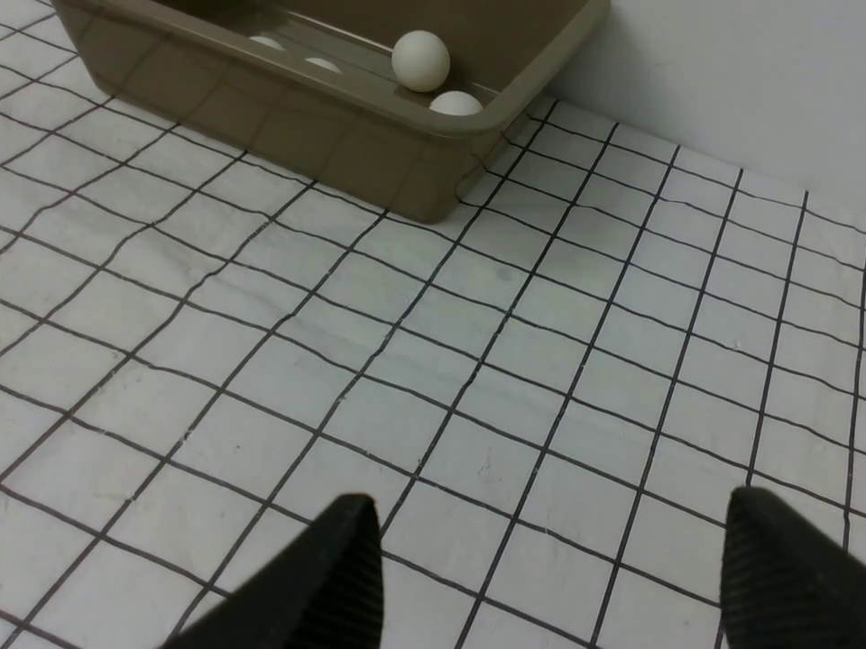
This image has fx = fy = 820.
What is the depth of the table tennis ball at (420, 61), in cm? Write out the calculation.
Real size ≈ 4.0 cm
Edges: (391, 61), (449, 61)
Size in the image = 449 - 391 = 58 px
Depth = focal length × real size / size in the image = 820 × 4.0 / 58 = 56.6 cm
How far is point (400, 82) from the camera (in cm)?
58.3
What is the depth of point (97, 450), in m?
0.341
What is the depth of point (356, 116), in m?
0.427
